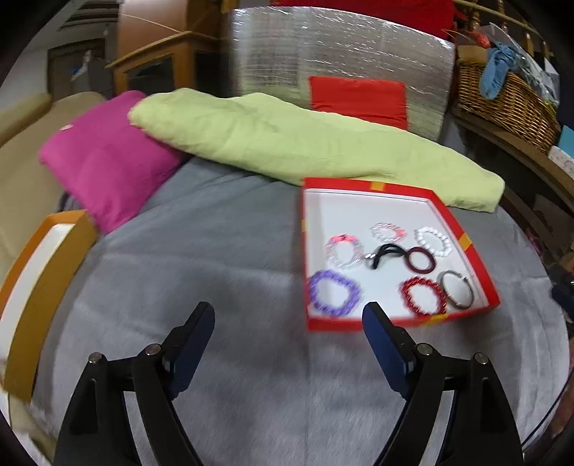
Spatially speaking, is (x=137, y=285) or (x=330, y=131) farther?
(x=330, y=131)

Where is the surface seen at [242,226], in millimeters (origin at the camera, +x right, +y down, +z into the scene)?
(-64, -28, 314)

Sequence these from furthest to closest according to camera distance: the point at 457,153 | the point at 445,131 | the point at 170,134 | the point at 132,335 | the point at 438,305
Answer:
the point at 445,131 > the point at 457,153 > the point at 170,134 > the point at 438,305 > the point at 132,335

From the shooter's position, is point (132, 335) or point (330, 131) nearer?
point (132, 335)

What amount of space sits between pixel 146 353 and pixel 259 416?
0.430ft

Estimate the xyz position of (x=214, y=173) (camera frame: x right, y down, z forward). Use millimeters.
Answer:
(-148, -147, 416)

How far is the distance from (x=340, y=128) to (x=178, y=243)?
394 mm

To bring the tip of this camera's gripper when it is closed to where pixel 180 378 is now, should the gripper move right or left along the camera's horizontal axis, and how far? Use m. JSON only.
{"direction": "left", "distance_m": 0.040}

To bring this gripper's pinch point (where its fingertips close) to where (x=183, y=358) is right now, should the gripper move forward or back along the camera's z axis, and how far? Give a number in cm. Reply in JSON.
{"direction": "back", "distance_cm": 5.9}

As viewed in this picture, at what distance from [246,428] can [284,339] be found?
9.4 centimetres

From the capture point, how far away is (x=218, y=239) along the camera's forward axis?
29.3 centimetres

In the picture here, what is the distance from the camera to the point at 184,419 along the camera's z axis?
0.132 m

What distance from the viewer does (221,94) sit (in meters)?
0.784

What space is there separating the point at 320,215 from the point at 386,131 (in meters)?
0.310

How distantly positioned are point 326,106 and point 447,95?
56.7 cm

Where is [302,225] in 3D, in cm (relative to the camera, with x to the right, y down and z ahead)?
(2.3, -2.9, 32.0)

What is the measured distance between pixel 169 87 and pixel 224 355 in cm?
93.0

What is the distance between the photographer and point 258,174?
42.0cm

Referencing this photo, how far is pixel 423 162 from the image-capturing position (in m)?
0.400

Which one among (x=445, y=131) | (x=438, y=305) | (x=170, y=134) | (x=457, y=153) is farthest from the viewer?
(x=445, y=131)

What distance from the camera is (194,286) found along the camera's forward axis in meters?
0.235

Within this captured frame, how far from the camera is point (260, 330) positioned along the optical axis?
7.99 inches

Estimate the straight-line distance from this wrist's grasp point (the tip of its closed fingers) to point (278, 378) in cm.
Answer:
9.0

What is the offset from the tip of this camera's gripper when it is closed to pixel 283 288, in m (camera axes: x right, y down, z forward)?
(-0.004, 0.013, 0.111)

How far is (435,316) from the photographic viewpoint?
0.585ft

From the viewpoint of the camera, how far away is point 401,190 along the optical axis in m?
0.366

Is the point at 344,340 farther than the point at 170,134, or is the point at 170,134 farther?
the point at 170,134
